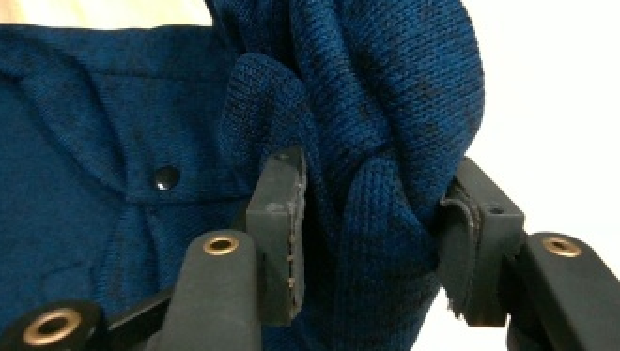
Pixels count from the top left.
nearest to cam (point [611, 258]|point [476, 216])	Point [476, 216].
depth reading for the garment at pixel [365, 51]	3 inches.
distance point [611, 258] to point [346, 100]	9 inches.
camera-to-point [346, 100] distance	3 inches.
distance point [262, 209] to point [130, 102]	6 inches.
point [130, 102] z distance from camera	8 inches.
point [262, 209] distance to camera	3 inches.
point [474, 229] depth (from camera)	3 inches.
